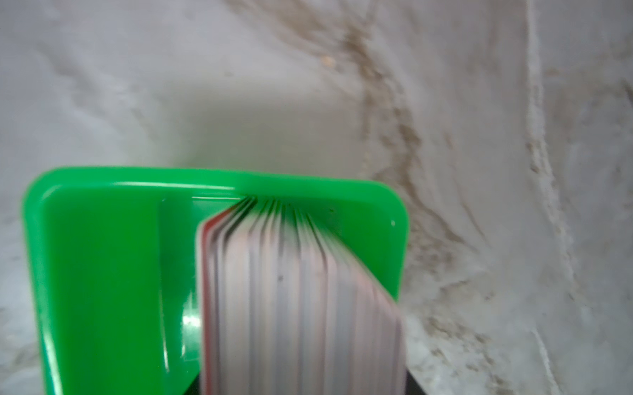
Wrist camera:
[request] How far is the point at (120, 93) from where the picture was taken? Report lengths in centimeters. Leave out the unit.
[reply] 8.7
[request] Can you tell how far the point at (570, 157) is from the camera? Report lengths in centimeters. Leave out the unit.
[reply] 13.8
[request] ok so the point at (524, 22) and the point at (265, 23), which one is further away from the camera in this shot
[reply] point at (524, 22)
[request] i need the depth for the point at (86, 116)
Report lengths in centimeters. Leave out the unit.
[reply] 8.5
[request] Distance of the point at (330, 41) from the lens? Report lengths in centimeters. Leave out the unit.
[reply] 10.2
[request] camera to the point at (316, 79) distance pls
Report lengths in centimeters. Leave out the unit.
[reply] 10.2
